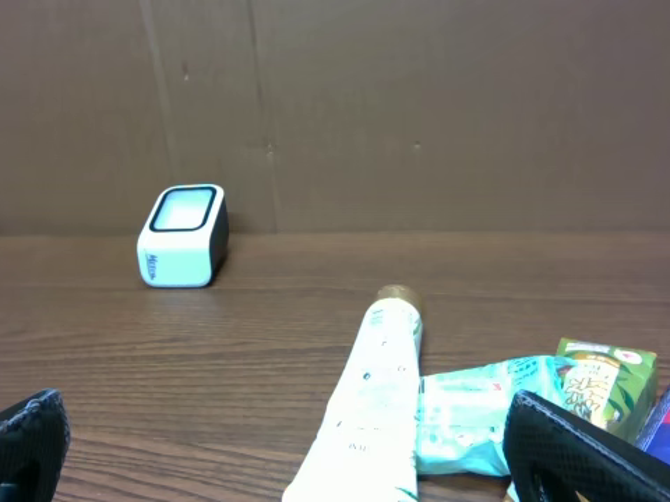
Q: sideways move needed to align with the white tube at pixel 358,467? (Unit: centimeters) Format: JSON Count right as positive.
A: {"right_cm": 4}
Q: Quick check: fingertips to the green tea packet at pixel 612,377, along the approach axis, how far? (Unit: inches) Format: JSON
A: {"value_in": 5}
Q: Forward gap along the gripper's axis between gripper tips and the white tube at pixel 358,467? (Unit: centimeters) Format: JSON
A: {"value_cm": 11}
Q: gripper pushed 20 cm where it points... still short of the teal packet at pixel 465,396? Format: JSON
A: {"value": false}
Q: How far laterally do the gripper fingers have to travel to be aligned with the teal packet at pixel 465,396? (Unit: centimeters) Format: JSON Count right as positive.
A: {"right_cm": 12}
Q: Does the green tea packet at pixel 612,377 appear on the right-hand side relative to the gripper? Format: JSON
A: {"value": true}
